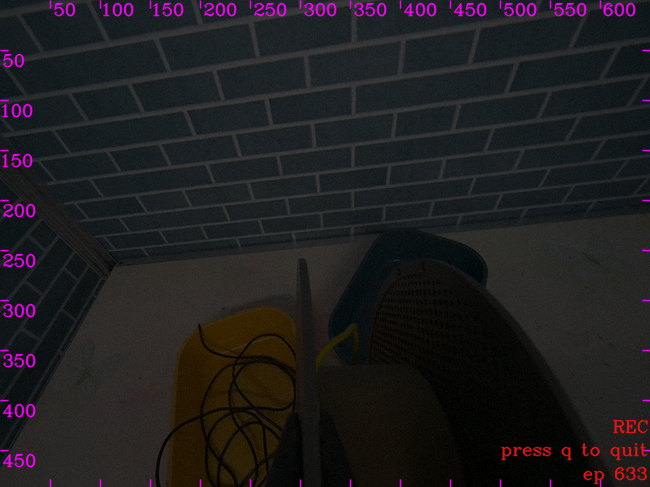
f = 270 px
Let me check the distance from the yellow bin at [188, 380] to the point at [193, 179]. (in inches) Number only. 12.5
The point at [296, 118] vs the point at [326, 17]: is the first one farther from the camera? yep
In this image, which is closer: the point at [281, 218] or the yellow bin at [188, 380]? yellow bin at [188, 380]
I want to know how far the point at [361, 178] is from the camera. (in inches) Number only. 19.9
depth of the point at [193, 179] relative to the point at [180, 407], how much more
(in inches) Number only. 7.1
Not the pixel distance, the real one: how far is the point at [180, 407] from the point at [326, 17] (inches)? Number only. 18.9
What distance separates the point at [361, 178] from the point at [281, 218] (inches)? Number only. 6.9
